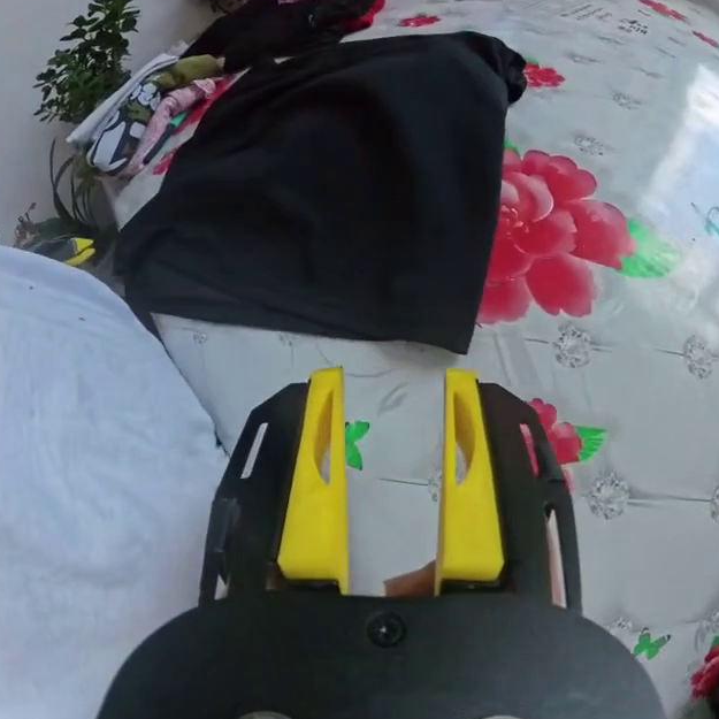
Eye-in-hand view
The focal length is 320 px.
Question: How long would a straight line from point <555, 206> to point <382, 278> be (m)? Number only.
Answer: 0.188

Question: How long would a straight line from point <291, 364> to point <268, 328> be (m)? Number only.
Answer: 0.051

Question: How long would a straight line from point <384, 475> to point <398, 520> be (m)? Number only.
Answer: 0.039

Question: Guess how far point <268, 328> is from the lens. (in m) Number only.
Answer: 0.335

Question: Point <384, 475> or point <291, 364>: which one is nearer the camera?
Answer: point <384, 475>

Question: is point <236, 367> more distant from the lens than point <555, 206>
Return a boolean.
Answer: True

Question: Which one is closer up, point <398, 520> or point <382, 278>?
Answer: point <398, 520>

